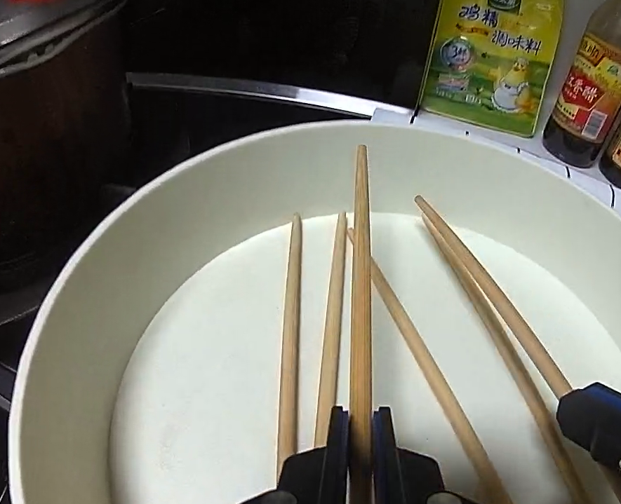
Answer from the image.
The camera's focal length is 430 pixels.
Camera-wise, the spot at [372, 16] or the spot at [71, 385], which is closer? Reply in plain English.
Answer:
The spot at [71, 385] is nearer the lens.
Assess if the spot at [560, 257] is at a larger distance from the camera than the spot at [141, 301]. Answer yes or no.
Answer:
yes
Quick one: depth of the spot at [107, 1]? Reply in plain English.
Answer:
Maybe 6.8 inches.
